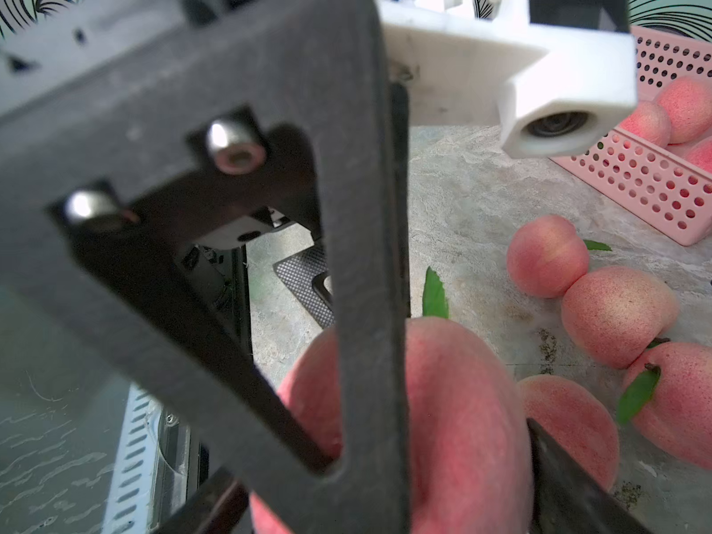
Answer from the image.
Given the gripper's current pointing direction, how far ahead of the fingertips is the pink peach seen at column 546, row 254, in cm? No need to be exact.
Looking down the gripper's axis, the fingertips are behind the pink peach seen at column 546, row 254 by 18 cm.
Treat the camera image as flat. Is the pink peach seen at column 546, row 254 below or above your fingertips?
In the camera image, the pink peach seen at column 546, row 254 is above the fingertips.
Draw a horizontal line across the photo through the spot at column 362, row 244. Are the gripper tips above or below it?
The gripper tips appear below the spot at column 362, row 244 in the photo.
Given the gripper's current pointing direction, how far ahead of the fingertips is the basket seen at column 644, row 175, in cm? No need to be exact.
Looking down the gripper's axis, the fingertips are behind the basket seen at column 644, row 175 by 28 cm.
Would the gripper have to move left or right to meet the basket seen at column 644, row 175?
Measured against the claw, the basket seen at column 644, row 175 lies right.
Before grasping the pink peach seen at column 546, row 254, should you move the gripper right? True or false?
true
